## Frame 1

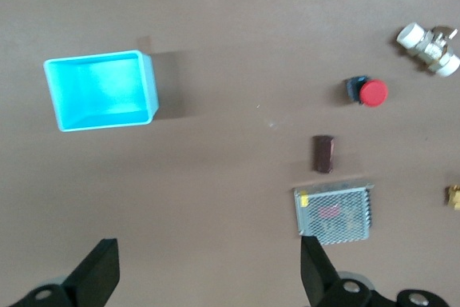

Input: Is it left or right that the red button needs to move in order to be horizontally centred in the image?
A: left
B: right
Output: A: left
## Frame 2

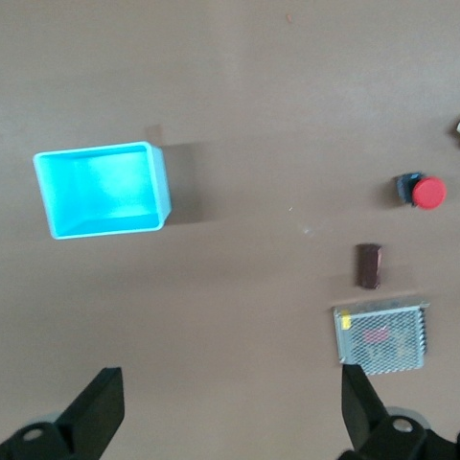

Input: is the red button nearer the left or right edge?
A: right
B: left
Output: A: right
